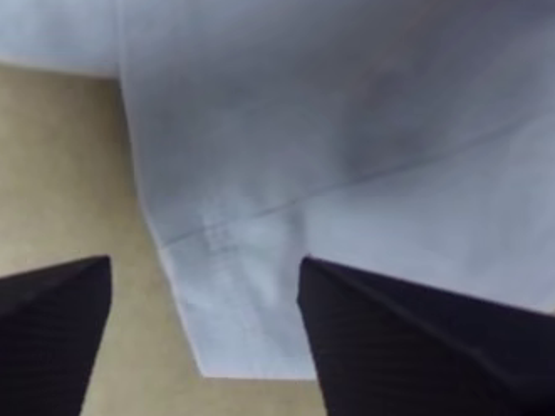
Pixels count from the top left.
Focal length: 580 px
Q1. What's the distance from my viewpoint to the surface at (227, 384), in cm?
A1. Somewhere near 16.4 cm.

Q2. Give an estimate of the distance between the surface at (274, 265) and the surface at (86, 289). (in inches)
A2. Around 3.1 in.

